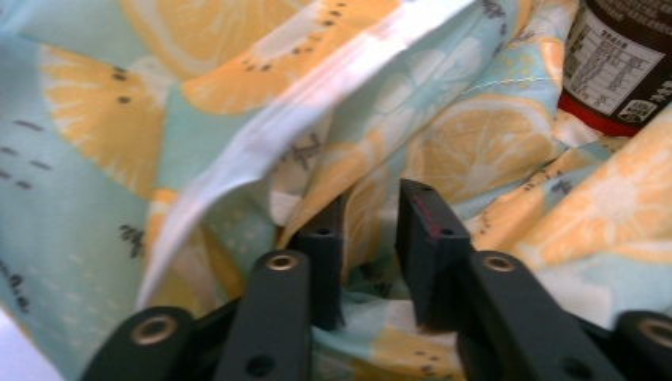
The spot at pixel <420, 243> has a depth from the camera of 0.079 metres.
The range from the camera to the spot at pixel <452, 294> is 0.074 metres.
The estimated depth of the spot at pixel <468, 307> from the camera is 0.069 metres.
The nearer to the camera, of the spot at pixel <343, 203> and the spot at pixel <265, 283>, is the spot at pixel <265, 283>.
Relative to the camera, the spot at pixel <454, 307> sits at a depth of 0.074 metres.
The spot at pixel <423, 302> has a depth from the camera of 0.078 metres.
